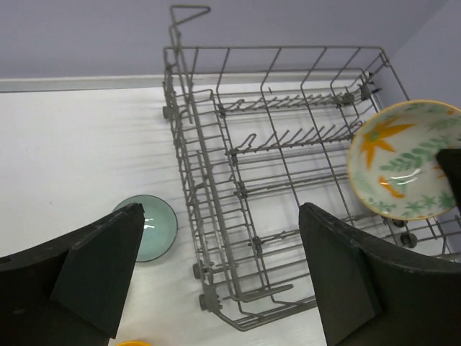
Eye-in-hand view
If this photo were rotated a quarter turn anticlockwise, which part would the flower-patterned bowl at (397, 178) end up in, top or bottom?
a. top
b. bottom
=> a
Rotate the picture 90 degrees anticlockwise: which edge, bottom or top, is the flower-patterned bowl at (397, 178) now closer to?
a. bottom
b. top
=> b
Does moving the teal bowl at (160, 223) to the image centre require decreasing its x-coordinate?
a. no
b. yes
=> a
